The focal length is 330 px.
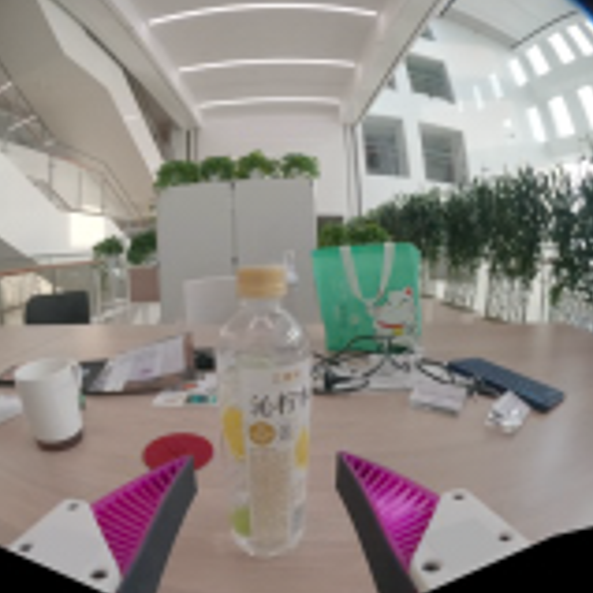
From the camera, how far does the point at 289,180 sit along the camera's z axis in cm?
305.7

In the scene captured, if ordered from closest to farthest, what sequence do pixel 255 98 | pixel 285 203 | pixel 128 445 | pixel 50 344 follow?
pixel 128 445 < pixel 50 344 < pixel 285 203 < pixel 255 98

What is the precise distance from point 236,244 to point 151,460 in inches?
113.52

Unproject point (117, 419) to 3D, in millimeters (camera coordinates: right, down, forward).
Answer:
(-270, 182, 415)

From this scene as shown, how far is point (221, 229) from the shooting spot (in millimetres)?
3073

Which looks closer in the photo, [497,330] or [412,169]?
[497,330]

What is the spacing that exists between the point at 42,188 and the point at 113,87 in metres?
2.364

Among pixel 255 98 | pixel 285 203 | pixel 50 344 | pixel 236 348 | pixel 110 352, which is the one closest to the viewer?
pixel 236 348

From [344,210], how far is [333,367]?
23.565 feet

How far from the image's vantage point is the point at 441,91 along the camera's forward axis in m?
5.191

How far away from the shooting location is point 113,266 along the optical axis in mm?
3347

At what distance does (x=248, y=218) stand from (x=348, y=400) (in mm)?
2784

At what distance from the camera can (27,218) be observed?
11.172 feet

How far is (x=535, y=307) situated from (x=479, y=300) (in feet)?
2.837

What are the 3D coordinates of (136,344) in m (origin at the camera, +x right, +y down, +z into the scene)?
(-0.439, 0.126, 0.814)

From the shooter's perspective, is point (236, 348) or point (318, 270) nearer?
point (236, 348)

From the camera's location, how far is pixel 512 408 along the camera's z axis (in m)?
0.398

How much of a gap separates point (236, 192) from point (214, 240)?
0.527 metres

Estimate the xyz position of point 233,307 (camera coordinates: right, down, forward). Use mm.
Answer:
(-232, 39, 1186)

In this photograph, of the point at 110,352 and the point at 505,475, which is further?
the point at 110,352

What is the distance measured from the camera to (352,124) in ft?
23.307

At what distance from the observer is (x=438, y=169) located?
5.825 metres

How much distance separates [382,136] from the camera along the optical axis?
262.91 inches
